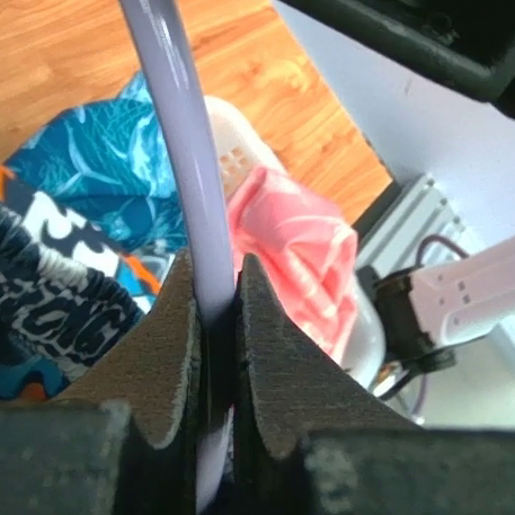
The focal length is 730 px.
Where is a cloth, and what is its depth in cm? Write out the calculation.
Location: (92, 157)
Edge pixels: (69, 109), (139, 250)
Size in pixels = sqrt((139 - 69)**2 + (250 - 109)**2) = 157 px
Actual size ~ 10.1 cm
Distance = focal length * actual size / size in pixels = 730 * 10.1 / 157 = 47.0 cm
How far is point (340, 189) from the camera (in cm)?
82.9
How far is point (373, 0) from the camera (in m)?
0.080
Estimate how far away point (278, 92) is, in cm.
83.0
